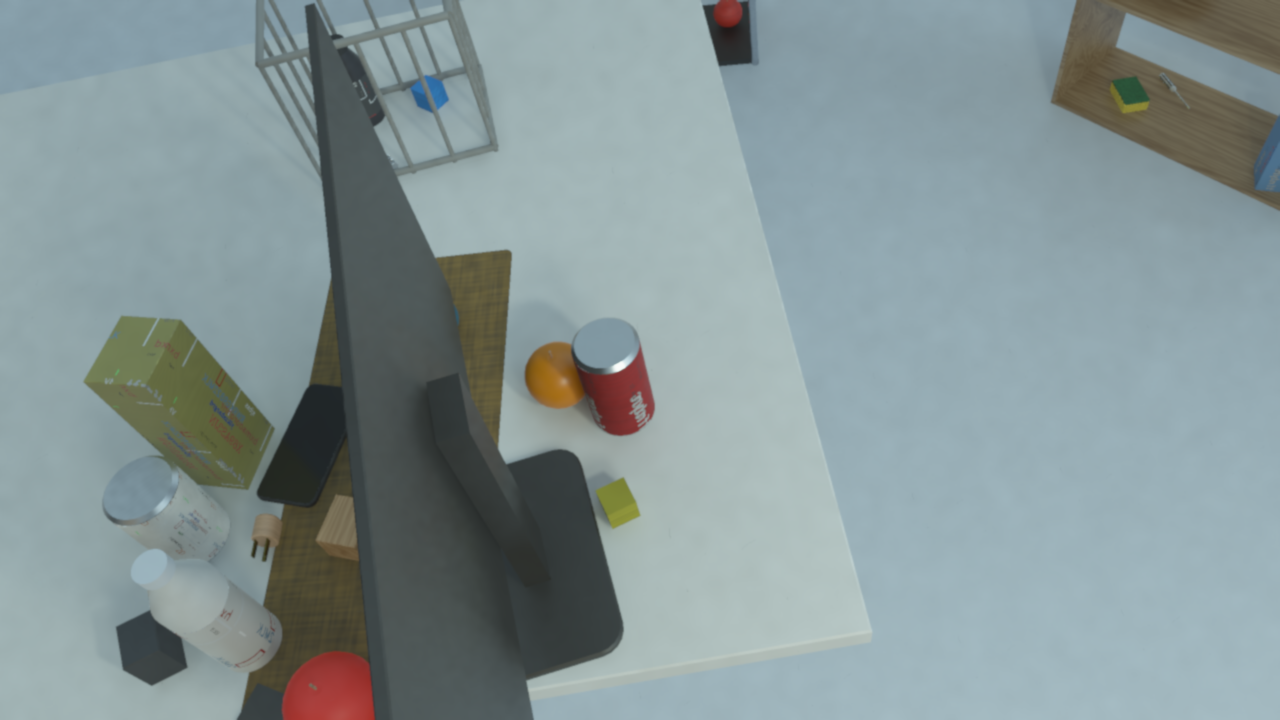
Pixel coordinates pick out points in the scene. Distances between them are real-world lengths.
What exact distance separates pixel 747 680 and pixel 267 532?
3.291 feet

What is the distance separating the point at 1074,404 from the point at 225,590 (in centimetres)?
162.3

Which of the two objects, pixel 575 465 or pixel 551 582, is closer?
pixel 551 582

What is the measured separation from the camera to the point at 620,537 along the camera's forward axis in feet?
3.104

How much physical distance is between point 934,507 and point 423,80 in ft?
3.989

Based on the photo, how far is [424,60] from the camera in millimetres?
1416

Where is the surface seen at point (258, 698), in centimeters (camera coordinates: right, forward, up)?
(-34.9, 90.2, -31.0)

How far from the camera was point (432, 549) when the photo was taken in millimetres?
598

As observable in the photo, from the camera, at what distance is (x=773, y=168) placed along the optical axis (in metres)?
2.407

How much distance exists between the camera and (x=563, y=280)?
1.142 metres

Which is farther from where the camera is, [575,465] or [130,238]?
[130,238]

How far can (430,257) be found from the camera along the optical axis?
3.145ft

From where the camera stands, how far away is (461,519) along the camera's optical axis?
71.8cm

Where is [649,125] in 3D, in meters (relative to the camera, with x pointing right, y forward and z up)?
(0.012, 1.271, 0.302)

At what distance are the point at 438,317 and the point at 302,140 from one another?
1.468ft

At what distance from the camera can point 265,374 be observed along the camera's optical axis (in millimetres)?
1125

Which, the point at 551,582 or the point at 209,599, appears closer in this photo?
the point at 209,599
